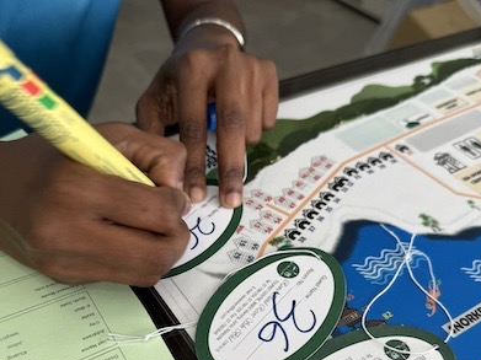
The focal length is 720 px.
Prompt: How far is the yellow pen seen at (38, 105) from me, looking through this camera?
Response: 285 millimetres.

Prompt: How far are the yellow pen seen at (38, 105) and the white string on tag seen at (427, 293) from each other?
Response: 209 millimetres.

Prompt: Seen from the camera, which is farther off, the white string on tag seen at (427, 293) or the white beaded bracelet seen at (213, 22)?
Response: The white beaded bracelet.

